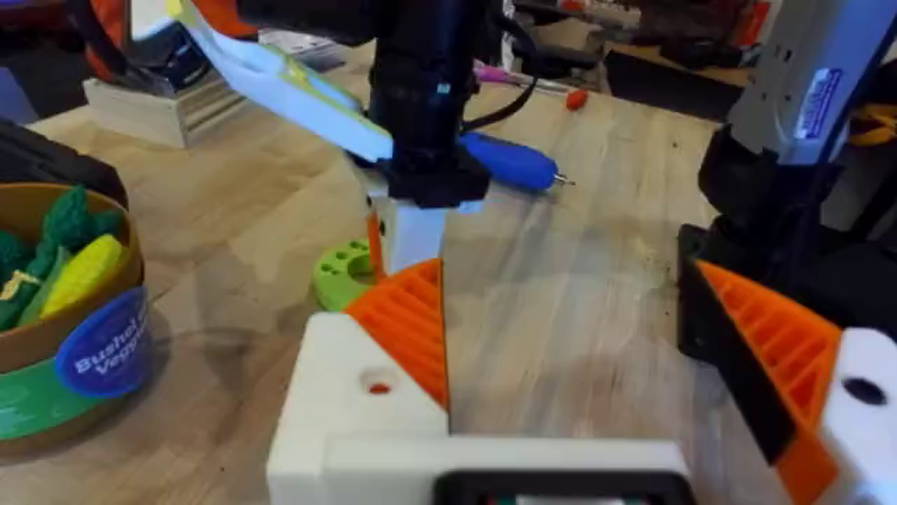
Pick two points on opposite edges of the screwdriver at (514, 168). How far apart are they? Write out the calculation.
True size ≈ 4.4 cm
Edges: (509, 183), (522, 145)
Apparent size = √((522 - 509)² + (183 - 145)²) = 40 px
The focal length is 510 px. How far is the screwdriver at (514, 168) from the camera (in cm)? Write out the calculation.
Distance from the camera = focal length × true size / apparent size = 510 × 4.4 / 40 = 56.1 cm
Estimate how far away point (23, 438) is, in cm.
26.2
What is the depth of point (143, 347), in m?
0.306
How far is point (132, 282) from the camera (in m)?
0.276
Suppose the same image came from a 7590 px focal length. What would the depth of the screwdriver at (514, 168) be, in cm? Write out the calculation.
Distance from the camera = focal length × true size / apparent size = 7590 × 4.4 / 40 = 834.9 cm
